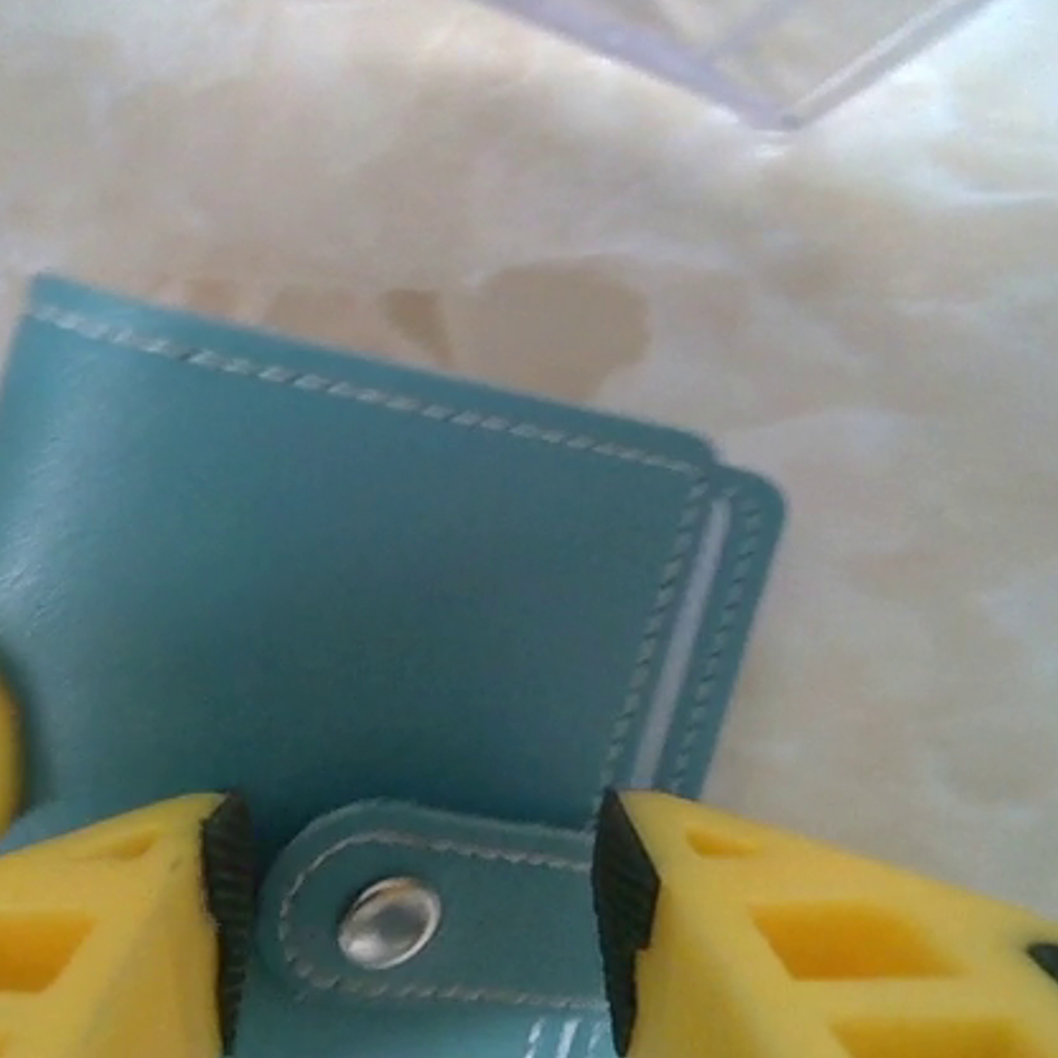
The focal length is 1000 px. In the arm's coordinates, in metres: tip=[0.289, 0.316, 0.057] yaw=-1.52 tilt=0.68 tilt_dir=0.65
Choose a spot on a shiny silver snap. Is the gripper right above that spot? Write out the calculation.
Shiny silver snap: at (392, 921)
Going straight down, the gripper lands at: (424, 841)
Offset right in the picture ≈ -0.003 m
Offset up in the picture ≈ -0.008 m
Picture right, in the arm's axes = (cos(yaw), sin(yaw)) = (cos(-1.52), sin(-1.52)) = (0.051, -0.999)
Picture up, in the arm's axes = (-sin(yaw), cos(yaw)) = (0.999, 0.051)
Move = offset right × picture right + offset up × picture up = -0.003 × (0.051, -0.999) + (-0.008) × (0.999, 0.051) = (-0.008, 0.003) m
Target = tip + move = (0.289, 0.316) + (-0.008, 0.003) = (0.281, 0.319) m
Distance to move = √((-0.008)² + 0.003²) = 0.009 m
Lined up (within 0.02 m)? 0.009 < 0.02, so yes
